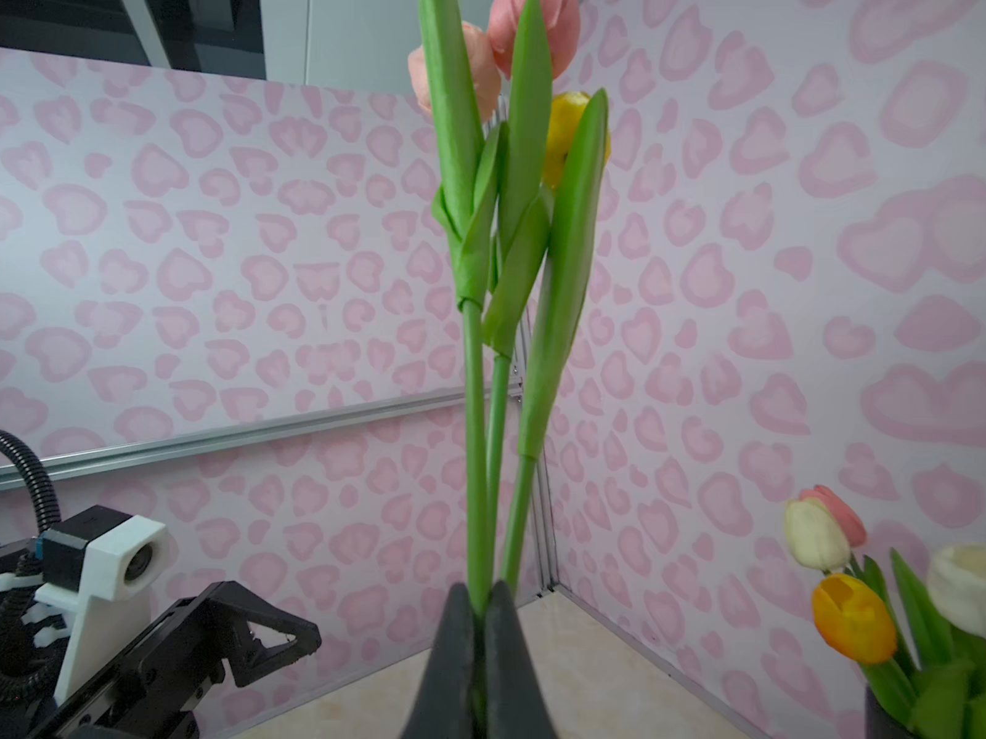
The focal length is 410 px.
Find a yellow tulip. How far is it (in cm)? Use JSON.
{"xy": [855, 622], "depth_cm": 21.4}
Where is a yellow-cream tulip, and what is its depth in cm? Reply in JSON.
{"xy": [818, 542], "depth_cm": 27.7}
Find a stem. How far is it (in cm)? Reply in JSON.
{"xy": [472, 340], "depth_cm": 9.0}
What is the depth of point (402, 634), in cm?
77.4
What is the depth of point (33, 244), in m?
0.579
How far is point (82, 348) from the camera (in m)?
0.599
